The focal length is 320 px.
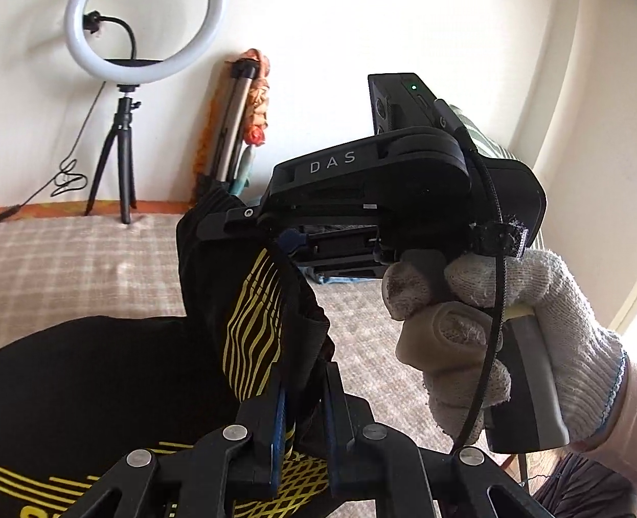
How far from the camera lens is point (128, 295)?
0.305 metres

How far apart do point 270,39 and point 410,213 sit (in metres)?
0.564

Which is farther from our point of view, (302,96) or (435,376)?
(302,96)

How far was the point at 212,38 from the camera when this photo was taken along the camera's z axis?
38.8cm

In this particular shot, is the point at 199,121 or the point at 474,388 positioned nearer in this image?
the point at 474,388

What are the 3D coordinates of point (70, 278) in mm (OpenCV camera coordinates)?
(-295, 15, 289)

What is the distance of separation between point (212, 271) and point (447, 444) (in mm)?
285

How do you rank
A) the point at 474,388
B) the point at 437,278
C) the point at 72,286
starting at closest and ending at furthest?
1. the point at 474,388
2. the point at 437,278
3. the point at 72,286

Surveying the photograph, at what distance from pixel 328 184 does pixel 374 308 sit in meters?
0.359

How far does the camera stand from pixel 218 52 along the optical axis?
1.549ft

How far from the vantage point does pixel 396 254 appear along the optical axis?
0.162 metres

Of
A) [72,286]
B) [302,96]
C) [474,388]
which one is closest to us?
[474,388]

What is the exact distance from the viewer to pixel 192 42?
37.8 centimetres

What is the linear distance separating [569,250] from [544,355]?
150.2cm

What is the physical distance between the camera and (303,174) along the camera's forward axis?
13.5cm

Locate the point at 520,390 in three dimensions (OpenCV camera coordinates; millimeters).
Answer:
(89, 54, 107)

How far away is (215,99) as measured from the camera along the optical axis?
510 millimetres

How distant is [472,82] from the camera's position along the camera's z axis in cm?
80.4

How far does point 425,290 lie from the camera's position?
137 millimetres

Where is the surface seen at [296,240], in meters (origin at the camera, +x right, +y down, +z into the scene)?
(-0.013, -0.011, 0.195)

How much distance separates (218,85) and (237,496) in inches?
24.07

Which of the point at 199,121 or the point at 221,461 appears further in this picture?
the point at 199,121

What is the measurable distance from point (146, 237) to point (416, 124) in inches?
16.39
